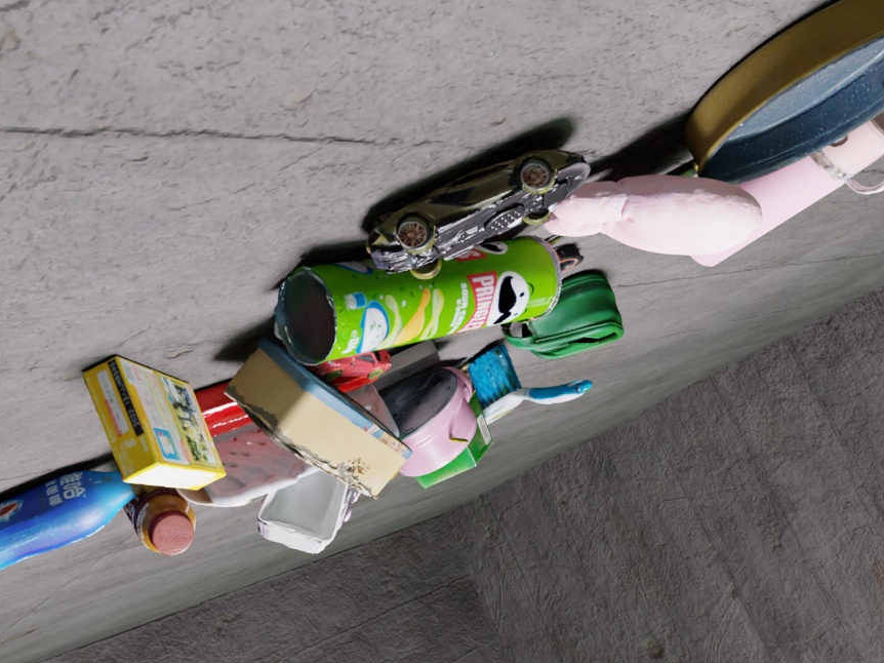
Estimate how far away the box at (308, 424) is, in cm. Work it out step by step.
Opposite edges: (181, 492), (408, 453)
Physical size across the line of sight: about 21.6 cm
Size in the image = sqrt((408 - 181)^2 + (492 - 453)^2) = 230 px
Focal length: about 940 px
Depth = focal length * physical size / size in the image = 940 * 21.6 / 230 = 88.3 cm
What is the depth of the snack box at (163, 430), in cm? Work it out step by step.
Opposite edges: (125, 357), (178, 489)
Physical size across the line of sight: about 10.9 cm
Size in the image = sqrt((178 - 125)^2 + (489 - 357)^2) = 142 px
Depth = focal length * physical size / size in the image = 940 * 10.9 / 142 = 72.2 cm
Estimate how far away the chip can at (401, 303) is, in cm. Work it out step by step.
Opposite edges: (274, 321), (561, 281)
Physical size across the line of sight: about 22.2 cm
Size in the image = sqrt((561 - 274)^2 + (321 - 281)^2) = 290 px
Depth = focal length * physical size / size in the image = 940 * 22.2 / 290 = 72.0 cm
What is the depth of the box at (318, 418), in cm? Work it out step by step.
Opposite edges: (241, 367), (394, 477)
Physical size across the line of sight: about 15.9 cm
Size in the image = sqrt((394 - 241)^2 + (477 - 367)^2) = 188 px
Depth = focal length * physical size / size in the image = 940 * 15.9 / 188 = 79.5 cm
